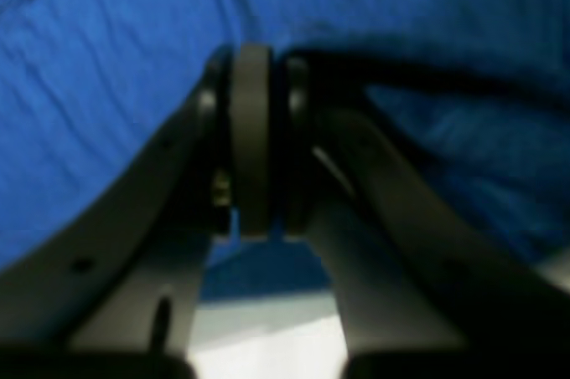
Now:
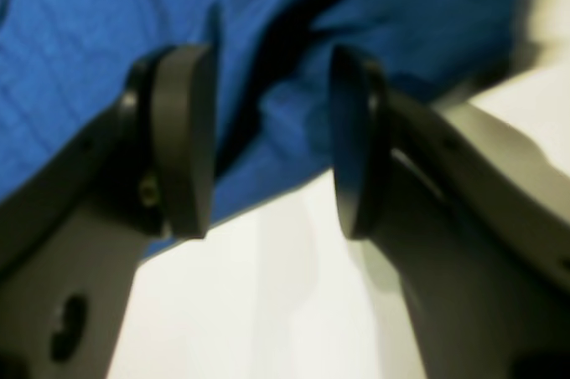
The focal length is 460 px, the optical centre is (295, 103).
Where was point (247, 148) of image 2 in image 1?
hidden
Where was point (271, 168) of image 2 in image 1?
hidden
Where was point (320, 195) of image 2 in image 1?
hidden
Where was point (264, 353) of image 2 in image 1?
out of view
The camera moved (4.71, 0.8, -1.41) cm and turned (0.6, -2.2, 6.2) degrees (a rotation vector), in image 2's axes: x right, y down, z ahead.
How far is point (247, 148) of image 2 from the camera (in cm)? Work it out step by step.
Match in image 1: hidden, so can't triangulate
Estimated depth ≈ 15.1 cm
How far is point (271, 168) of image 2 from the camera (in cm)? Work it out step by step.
Match in image 1: hidden, so can't triangulate
Estimated depth ≈ 14.7 cm
